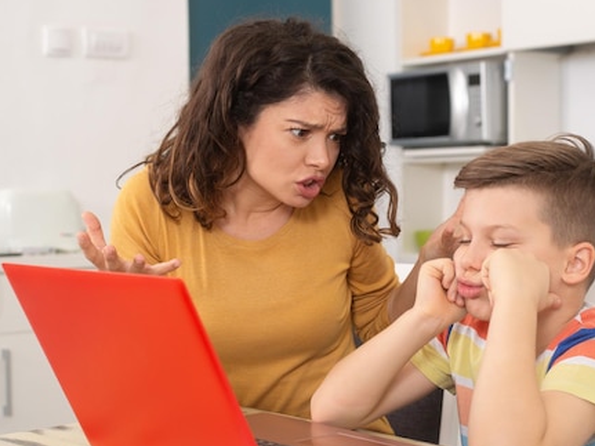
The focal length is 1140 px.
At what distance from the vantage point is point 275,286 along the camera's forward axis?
1.75 m

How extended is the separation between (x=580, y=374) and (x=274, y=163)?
0.65 m

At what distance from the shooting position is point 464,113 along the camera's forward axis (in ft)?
12.4

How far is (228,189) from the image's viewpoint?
180cm

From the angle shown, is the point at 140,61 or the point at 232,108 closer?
the point at 232,108

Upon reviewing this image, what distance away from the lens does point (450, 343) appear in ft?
4.95

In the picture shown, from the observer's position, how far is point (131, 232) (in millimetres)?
1688

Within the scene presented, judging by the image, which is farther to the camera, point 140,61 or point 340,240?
point 140,61

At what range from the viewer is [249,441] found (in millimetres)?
1021

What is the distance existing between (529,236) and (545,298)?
0.10 metres

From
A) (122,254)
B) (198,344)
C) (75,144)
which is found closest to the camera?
(198,344)

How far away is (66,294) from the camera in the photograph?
3.70 feet

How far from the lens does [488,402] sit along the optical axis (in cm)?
116

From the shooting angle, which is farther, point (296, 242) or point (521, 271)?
point (296, 242)

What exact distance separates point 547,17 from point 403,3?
74 cm

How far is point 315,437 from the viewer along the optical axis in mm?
1314

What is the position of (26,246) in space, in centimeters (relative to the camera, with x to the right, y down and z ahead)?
(-84, 7, 355)

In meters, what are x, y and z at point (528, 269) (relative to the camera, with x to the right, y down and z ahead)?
(0.26, 0.05, 1.26)

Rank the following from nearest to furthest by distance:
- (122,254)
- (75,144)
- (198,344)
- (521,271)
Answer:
(198,344) → (521,271) → (122,254) → (75,144)

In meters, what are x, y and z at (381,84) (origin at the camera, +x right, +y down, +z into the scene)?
(0.32, -0.52, 4.30)

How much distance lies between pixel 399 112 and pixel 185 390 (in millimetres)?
3046

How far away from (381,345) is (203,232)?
0.44m

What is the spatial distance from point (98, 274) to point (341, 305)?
812 mm
